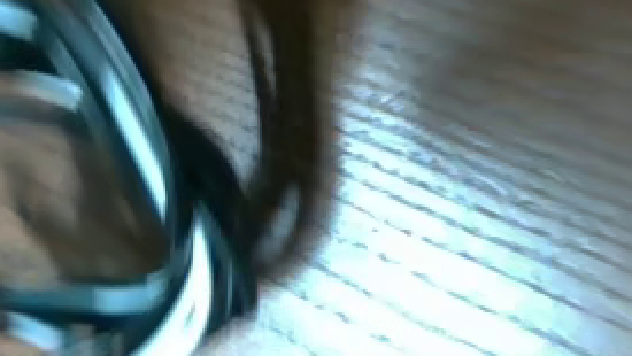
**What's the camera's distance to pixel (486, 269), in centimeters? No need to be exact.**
15 cm.

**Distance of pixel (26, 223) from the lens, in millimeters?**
199 mm.

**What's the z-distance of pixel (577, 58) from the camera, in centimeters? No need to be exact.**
13 cm.

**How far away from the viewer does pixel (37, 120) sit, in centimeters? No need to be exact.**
19 cm.

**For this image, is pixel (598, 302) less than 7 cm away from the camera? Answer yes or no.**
No.

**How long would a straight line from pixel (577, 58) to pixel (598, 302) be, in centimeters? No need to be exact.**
5 cm.

